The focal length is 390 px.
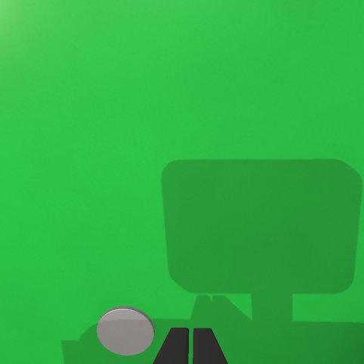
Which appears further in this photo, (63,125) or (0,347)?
(0,347)

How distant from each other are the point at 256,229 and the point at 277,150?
0.029 metres

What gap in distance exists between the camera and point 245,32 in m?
0.112

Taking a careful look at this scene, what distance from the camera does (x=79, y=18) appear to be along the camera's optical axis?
0.374 ft

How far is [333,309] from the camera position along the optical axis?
0.142 meters

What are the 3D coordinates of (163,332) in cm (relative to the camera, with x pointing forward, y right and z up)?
(15.0, -0.7, -5.8)

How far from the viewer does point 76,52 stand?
117 mm

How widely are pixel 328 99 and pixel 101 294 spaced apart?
0.342 ft

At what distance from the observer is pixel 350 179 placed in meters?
0.125

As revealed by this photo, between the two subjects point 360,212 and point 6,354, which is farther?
point 6,354

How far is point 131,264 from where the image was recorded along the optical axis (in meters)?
0.141

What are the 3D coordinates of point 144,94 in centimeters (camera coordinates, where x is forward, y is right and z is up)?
(12.0, -1.2, 2.7)

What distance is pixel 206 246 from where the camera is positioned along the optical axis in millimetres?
136

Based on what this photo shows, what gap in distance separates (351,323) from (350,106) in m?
0.082

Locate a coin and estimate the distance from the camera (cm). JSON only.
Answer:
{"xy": [125, 330], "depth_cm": 14.8}

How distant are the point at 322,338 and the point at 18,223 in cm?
12.0

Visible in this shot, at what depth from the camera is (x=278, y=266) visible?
0.137 metres
